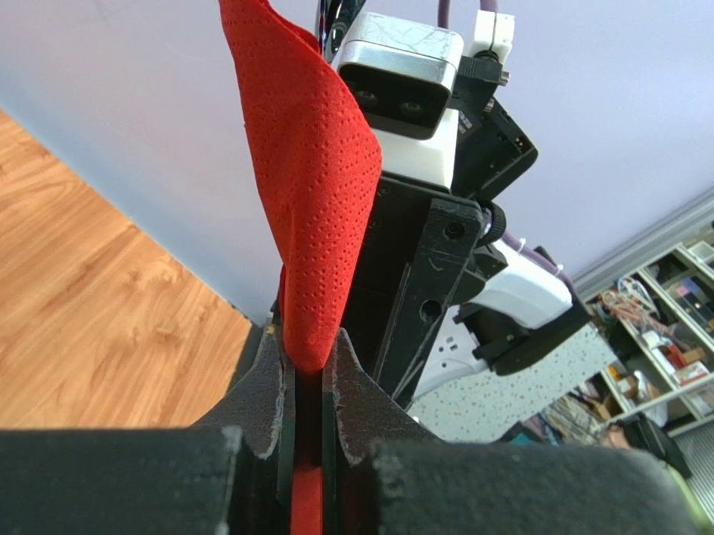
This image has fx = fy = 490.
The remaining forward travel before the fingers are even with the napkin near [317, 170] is 0.007 m.
